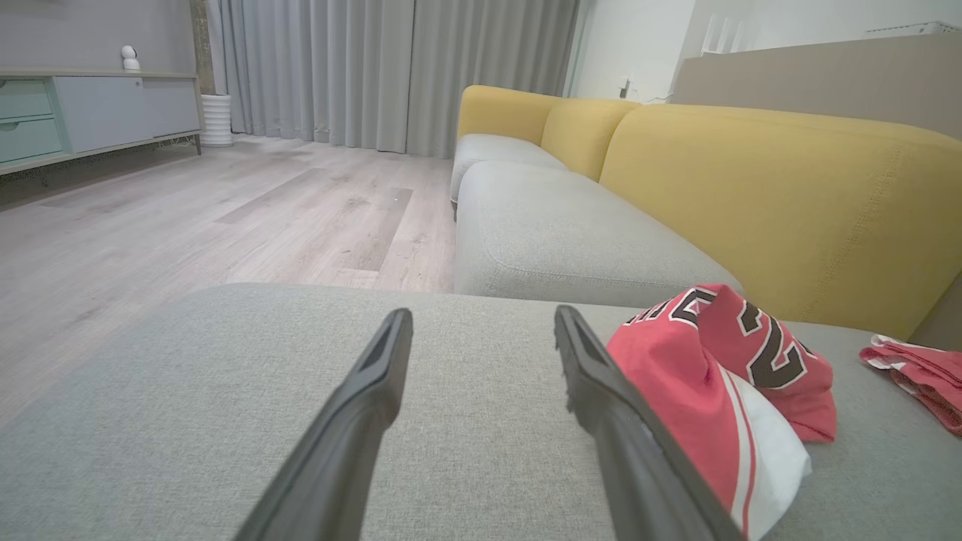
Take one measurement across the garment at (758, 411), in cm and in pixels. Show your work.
Physical size ≈ 12.9 cm
Endpoints: (673, 298), (805, 474)
Apparent size = √((805 - 673)² + (474 - 298)²) = 220 px
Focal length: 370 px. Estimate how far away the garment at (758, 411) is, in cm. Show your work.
Depth = focal length × physical size / apparent size = 370 × 12.9 / 220 = 21.7 cm
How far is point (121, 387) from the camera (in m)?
0.27
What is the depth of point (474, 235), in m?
0.84
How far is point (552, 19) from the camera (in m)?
3.19
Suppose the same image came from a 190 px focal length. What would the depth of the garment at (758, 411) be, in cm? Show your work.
Depth = focal length × physical size / apparent size = 190 × 12.9 / 220 = 11.1 cm
